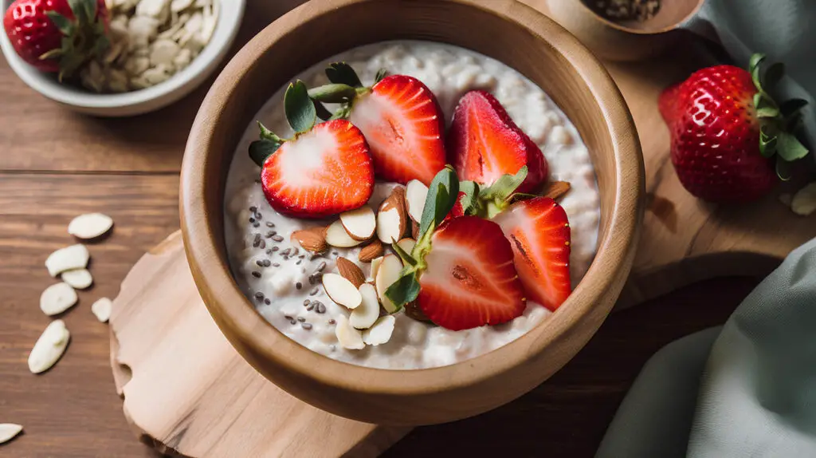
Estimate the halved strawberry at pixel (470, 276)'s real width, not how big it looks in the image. Approximately 3.2 cm.
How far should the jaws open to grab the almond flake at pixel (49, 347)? Approximately 1.0 cm.
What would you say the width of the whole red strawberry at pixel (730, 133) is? Approximately 4.5 cm.
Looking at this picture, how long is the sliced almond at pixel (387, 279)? Approximately 1.6 cm.
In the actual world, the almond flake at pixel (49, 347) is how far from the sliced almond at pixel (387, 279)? Approximately 13.4 cm.
